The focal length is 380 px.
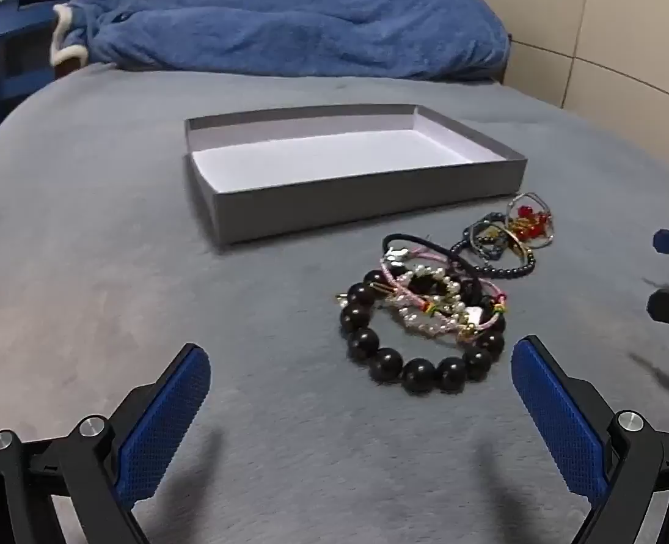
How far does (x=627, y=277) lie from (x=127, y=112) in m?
0.62

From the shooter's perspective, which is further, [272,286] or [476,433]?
[272,286]

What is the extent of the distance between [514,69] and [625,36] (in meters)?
0.69

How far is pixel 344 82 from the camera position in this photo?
0.72m

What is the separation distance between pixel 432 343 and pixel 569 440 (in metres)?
0.10

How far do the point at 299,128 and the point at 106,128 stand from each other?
258mm

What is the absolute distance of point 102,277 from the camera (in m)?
0.18

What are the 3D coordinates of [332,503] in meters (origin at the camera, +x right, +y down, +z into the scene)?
(-0.002, 0.079, 0.111)

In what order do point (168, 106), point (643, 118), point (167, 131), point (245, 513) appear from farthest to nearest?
1. point (643, 118)
2. point (168, 106)
3. point (167, 131)
4. point (245, 513)

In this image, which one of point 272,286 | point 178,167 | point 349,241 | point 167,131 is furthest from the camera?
point 167,131

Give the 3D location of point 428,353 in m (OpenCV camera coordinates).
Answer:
(0.043, 0.038, 0.166)

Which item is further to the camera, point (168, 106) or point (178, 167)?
point (168, 106)

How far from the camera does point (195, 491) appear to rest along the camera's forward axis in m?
0.11

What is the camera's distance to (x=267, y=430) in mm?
132

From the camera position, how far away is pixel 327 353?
6.51 inches

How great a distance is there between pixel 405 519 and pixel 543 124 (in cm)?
73.0

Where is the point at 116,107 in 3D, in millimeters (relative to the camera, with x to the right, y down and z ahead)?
(-350, -247, 478)

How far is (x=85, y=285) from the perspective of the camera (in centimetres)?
17.1

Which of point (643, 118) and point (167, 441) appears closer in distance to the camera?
point (167, 441)

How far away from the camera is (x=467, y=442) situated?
0.13 meters

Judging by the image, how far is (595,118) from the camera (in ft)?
3.85

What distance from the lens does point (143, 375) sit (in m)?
0.14
